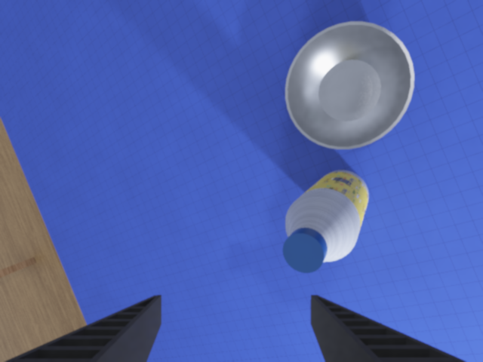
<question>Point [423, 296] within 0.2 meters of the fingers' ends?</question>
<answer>No.</answer>
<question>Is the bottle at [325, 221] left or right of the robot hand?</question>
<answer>Right, as far as I can tell.</answer>
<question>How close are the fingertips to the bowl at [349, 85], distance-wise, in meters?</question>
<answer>About 0.301 meters.</answer>
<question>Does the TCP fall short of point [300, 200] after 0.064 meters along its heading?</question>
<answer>Yes.</answer>
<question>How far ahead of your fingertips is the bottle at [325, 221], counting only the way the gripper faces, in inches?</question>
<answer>About 3.5 inches along the axis.</answer>
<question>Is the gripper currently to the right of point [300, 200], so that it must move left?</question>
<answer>No.</answer>
